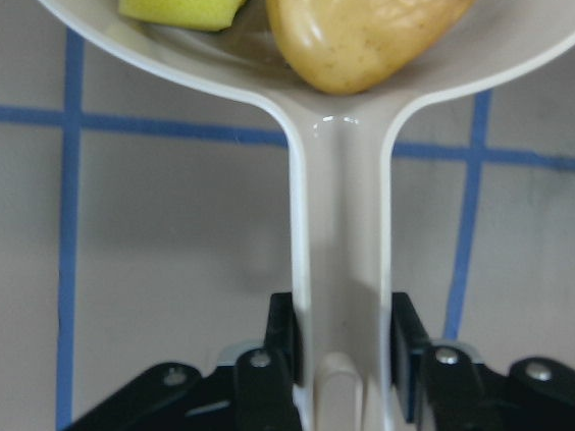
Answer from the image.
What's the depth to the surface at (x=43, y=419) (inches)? About 11.8 inches
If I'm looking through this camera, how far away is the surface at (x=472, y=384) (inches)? About 3.9 inches
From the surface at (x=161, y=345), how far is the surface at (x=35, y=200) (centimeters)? About 11.1 centimeters
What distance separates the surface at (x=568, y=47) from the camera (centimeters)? About 14.2 centimeters
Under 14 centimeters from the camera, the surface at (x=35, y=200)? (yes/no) No
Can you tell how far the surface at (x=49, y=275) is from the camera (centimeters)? About 28.3 centimeters
